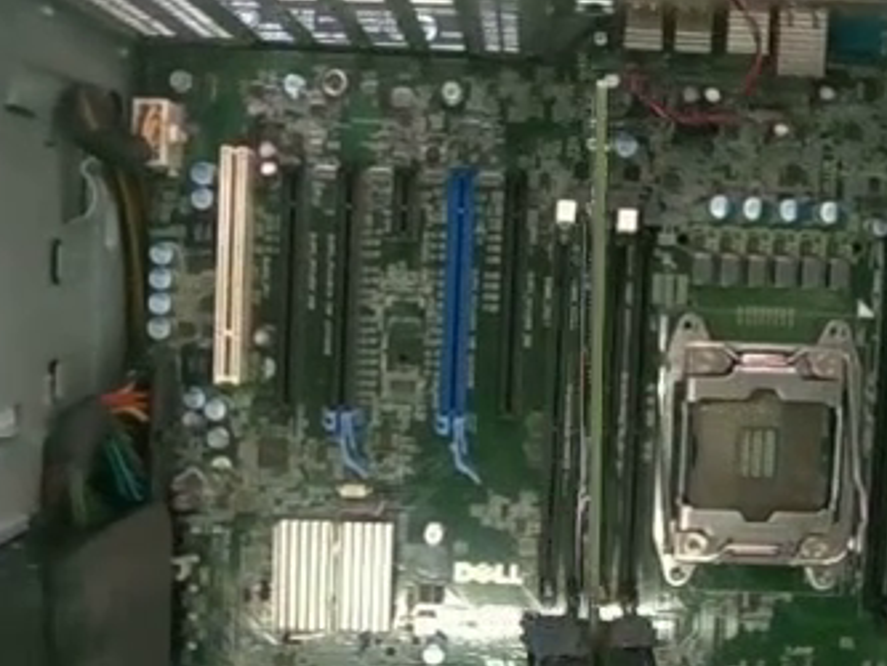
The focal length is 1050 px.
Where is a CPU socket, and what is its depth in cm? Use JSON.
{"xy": [757, 416], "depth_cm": 39.4}
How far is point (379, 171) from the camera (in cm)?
38.9
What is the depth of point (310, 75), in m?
0.39
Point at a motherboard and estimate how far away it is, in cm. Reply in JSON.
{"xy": [576, 336], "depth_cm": 39.2}
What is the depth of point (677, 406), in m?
0.39
